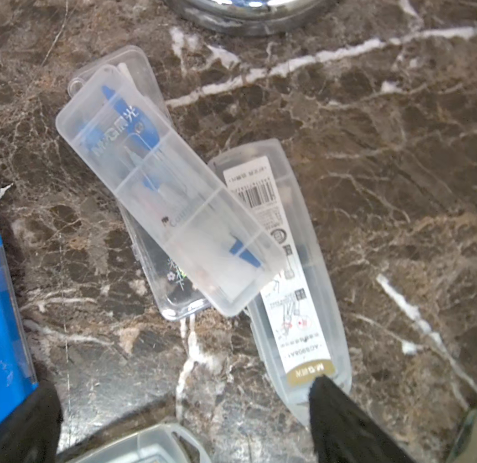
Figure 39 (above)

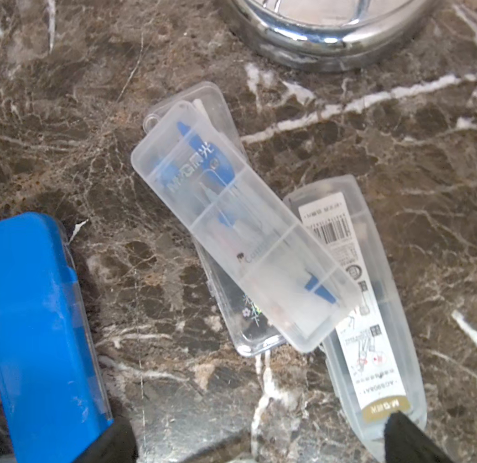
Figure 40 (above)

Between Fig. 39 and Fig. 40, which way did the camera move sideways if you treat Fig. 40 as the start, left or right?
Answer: right
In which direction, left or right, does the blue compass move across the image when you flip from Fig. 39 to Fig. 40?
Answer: right
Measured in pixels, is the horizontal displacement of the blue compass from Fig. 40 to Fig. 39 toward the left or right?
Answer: left
